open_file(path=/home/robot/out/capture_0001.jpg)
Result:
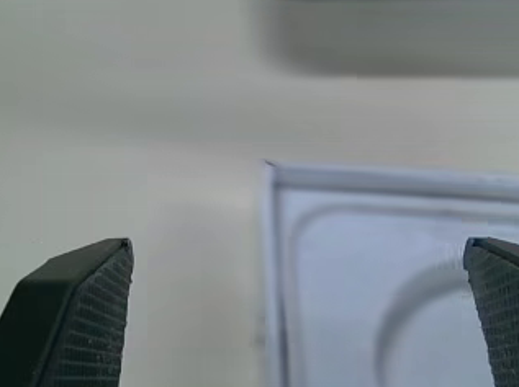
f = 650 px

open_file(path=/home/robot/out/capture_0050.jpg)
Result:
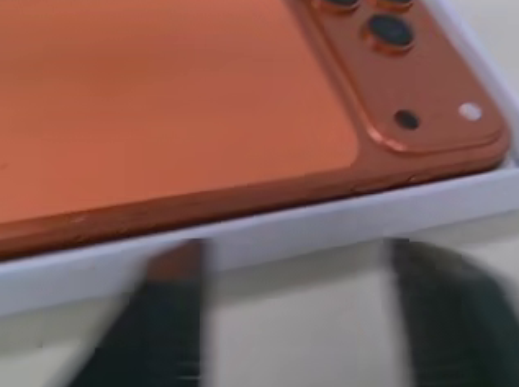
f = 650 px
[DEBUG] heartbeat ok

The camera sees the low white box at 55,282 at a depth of 12.3 cm.
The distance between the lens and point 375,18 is 19.2 cm.
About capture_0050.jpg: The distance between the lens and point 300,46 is 18.3 cm.
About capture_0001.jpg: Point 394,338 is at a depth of 14.1 cm.
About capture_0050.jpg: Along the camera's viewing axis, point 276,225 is 13.7 cm out.
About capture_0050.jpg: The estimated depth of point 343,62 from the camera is 18.2 cm.
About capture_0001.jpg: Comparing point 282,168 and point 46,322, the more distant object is point 282,168.
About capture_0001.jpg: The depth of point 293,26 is 20.1 cm.
